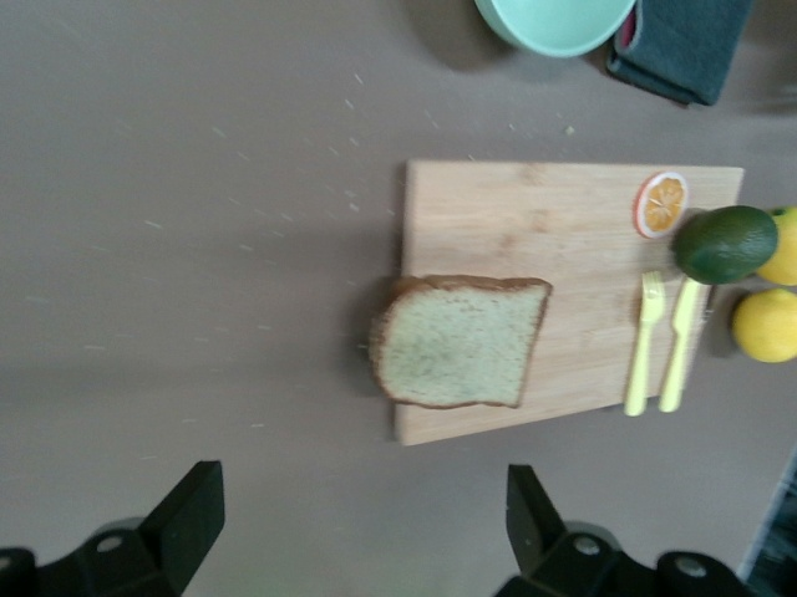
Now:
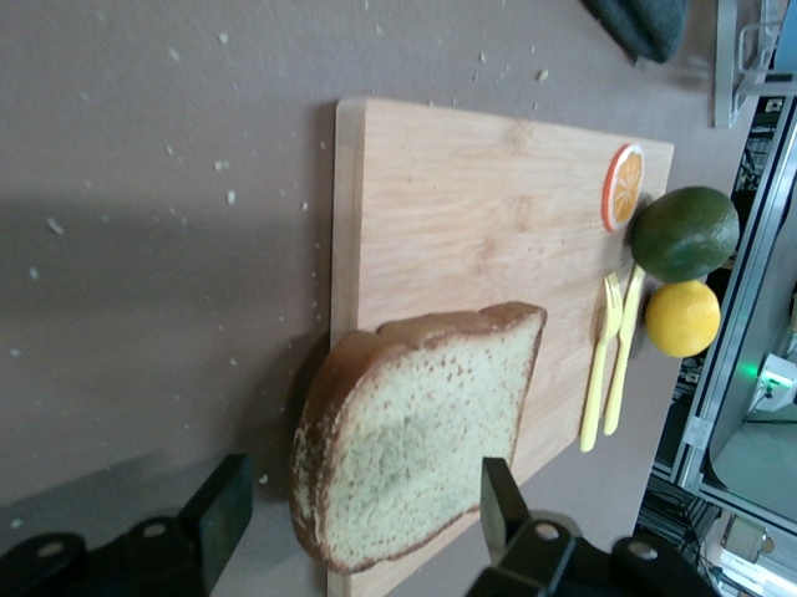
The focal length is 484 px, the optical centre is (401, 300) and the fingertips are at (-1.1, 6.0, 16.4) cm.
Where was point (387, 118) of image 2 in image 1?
[429, 169]
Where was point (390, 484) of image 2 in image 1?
[421, 360]
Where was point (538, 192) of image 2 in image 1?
[555, 207]
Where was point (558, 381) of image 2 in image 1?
[591, 346]
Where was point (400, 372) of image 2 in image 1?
[426, 298]
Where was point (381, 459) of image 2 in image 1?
[415, 344]
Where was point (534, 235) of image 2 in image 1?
[553, 236]
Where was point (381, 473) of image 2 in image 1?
[415, 352]
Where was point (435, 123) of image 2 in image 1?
[462, 170]
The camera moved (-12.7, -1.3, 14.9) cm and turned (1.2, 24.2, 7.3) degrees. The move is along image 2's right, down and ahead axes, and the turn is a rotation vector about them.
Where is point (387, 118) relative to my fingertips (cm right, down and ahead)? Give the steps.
Same point in image 1: (429, 169)
Lens distortion: small
With the camera's turn undone = (429, 169) rotated by (-1.2, -24.2, -7.3) degrees = (199, 182)
Shift in x = 199 - 387 = -188 px
Pixels from centre = 199 - 401 = -202 px
Depth = (focal length × move right - pixels from centre × move ahead) / shift = (484 × (-12.7) - (-202) × 14.9) / (-188) = (-6146.8 - (-3009.8)) / (-188) = -3137 / (-188) = 16.7 cm
Right of the camera = (x - centre x) × depth / focal length = (387 - 401) × 16.7 / 484 = -0.5 cm
Down from the camera = (y - centre y) × depth / focal length = (118 - 300) × 16.7 / 484 = -6.3 cm
Offset = (right, down, depth) - fingertips = (-0.5, -6.3, 16.7) - (-1.1, 6.0, 16.4) = (0.6, -12.3, 0.3) cm
If I closed now, would that point be between the fingertips? no
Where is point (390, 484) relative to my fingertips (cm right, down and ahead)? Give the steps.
Same point in image 1: (421, 360)
Lens distortion: small
With the camera's turn undone = (421, 360) rotated by (-1.2, -24.2, -7.3) degrees = (217, 386)
Shift in x = 217 - 390 = -173 px
Pixels from centre = 217 - 401 = -184 px
Depth = (focal length × move right - pixels from centre × move ahead) / shift = (484 × (-12.7) - (-184) × 14.9) / (-173) = (-6146.8 - (-2741.6)) / (-173) = -3405.2 / (-173) = 19.7 cm
Right of the camera = (x - centre x) × depth / focal length = (390 - 401) × 19.7 / 484 = -0.4 cm
Down from the camera = (y - centre y) × depth / focal length = (484 - 300) × 19.7 / 484 = 7.5 cm
Offset = (right, down, depth) - fingertips = (-0.4, 7.5, 19.7) - (-1.1, 6.0, 16.4) = (0.7, 1.5, 3.3) cm
If I closed now, would that point be between the fingertips? no
